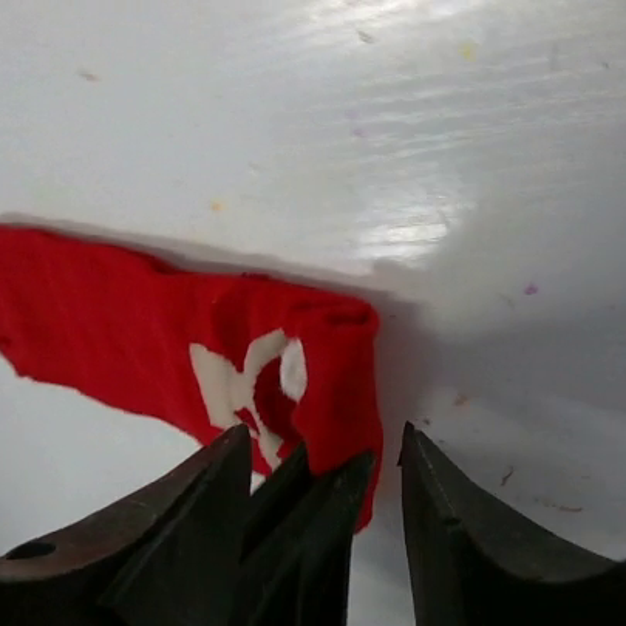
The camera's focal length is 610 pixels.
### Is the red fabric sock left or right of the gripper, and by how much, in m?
left by 0.044 m

